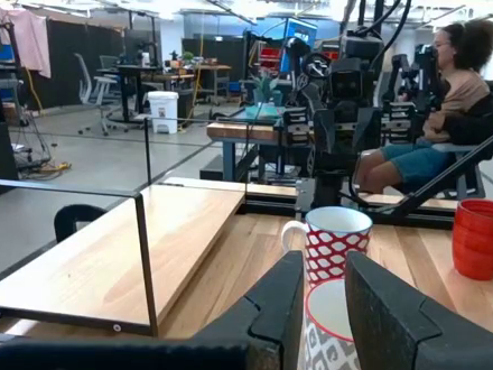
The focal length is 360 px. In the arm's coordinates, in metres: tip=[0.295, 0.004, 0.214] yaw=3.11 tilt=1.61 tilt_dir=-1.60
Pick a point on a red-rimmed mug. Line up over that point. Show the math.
Red-rimmed mug: at (331, 363)
Where the gripper would land: below the picture
Error right in the picture ~ 0.023 m
Error up in the picture ~ 0.125 m
Picture right, in the arm's axes = (cos(yaw), sin(yaw)) = (cos(3.11), sin(3.11)) = (-1.000, 0.032)
Picture up, in the arm's axes = (-sin(yaw), cos(yaw)) = (-0.032, -1.000)
Move = error right * picture right + error up * picture up = 0.023 * (-1.000, 0.032) + 0.125 * (-0.032, -1.000) = (-0.027, -0.124) m
Goal = tip + move = (0.295, 0.004) + (-0.027, -0.124) = (0.268, -0.120) m
Length of the move = sqrt((-0.027)**2 + (-0.124)**2) = 0.127 m
Lined up to begin with (within 0.02 m)? 0.127 >= 0.02, so no
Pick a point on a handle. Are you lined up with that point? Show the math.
Handle: at (294, 224)
Where the gripper would land: below the picture
Error right in the picture ~ -0.009 m
Error up in the picture ~ 0.334 m
Picture right, in the arm's axes = (cos(yaw), sin(yaw)) = (cos(3.11), sin(3.11)) = (-1.000, 0.032)
Picture up, in the arm's axes = (-sin(yaw), cos(yaw)) = (-0.032, -1.000)
Move = error right * picture right + error up * picture up = -0.009 * (-1.000, 0.032) + 0.334 * (-0.032, -1.000) = (-0.002, -0.334) m
Goal = tip + move = (0.295, 0.004) + (-0.002, -0.334) = (0.293, -0.330) m
Length of the move = sqrt((-0.002)**2 + (-0.334)**2) = 0.334 m
Lined up (within 0.02 m)? 0.334 >= 0.02, so no
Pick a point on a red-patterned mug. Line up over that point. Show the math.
Red-patterned mug: at (328, 231)
Where the gripper would land: below the picture
Error right in the picture ~ 0.033 m
Error up in the picture ~ 0.301 m
Picture right, in the arm's axes = (cos(yaw), sin(yaw)) = (cos(3.11), sin(3.11)) = (-1.000, 0.032)
Picture up, in the arm's axes = (-sin(yaw), cos(yaw)) = (-0.032, -1.000)
Move = error right * picture right + error up * picture up = 0.033 * (-1.000, 0.032) + 0.301 * (-0.032, -1.000) = (-0.043, -0.300) m
Goal = tip + move = (0.295, 0.004) + (-0.043, -0.300) = (0.252, -0.296) m
Length of the move = sqrt((-0.043)**2 + (-0.300)**2) = 0.303 m
Lined up to begin with (within 0.02 m)? 0.303 >= 0.02, so no
